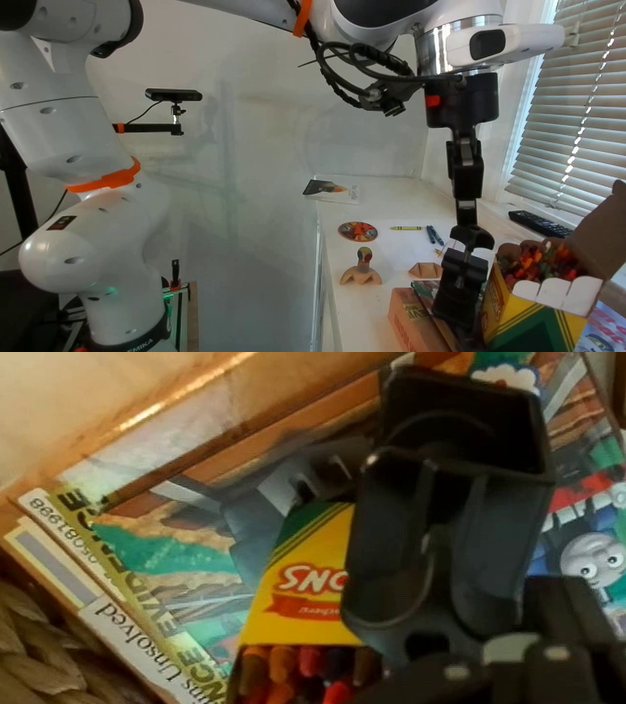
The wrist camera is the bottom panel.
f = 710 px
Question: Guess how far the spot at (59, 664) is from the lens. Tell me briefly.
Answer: Roughly 346 millimetres.

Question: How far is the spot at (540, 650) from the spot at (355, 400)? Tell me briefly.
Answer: Around 156 millimetres.

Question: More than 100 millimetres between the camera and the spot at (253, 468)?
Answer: yes

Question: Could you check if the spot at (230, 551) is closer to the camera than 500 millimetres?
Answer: yes

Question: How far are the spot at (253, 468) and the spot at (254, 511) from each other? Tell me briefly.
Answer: They're about 18 millimetres apart.

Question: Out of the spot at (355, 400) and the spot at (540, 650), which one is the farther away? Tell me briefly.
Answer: That would be the spot at (355, 400).

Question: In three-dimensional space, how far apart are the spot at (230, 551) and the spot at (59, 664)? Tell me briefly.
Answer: I get 106 millimetres.

